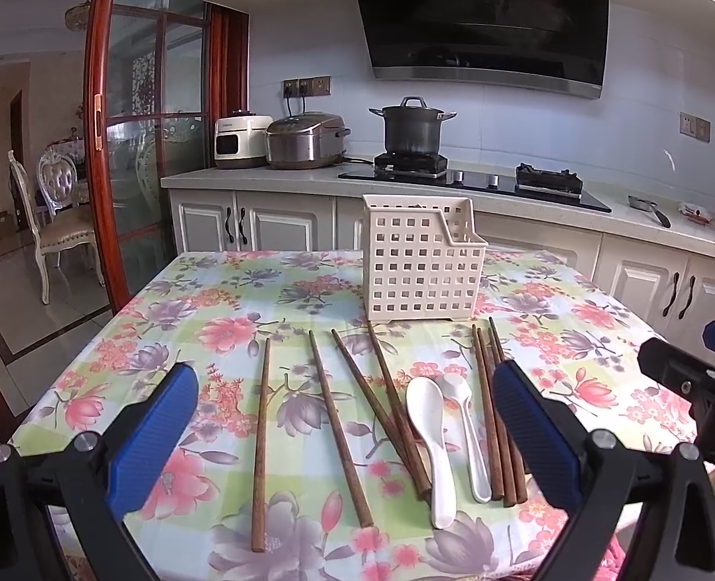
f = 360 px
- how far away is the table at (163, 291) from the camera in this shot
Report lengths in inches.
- 20.2 inches
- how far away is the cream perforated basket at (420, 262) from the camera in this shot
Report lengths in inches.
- 16.4 inches
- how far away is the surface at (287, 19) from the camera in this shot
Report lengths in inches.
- 52.7 inches
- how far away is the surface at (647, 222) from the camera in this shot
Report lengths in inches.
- 27.4 inches
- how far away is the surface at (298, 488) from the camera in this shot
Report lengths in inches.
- 9.1 inches
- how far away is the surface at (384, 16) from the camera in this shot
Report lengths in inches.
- 39.8 inches
